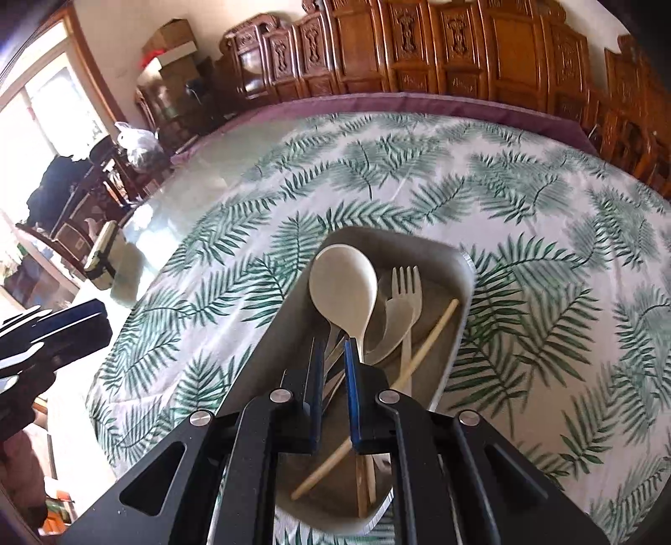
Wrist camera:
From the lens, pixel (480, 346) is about 18.0 cm away.
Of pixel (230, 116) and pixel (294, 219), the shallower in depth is pixel (294, 219).
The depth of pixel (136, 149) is 116.6 cm.
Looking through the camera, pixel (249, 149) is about 53.5 cm away.
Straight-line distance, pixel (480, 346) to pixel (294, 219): 25.9 cm.
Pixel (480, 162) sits 30.9 cm from the camera.
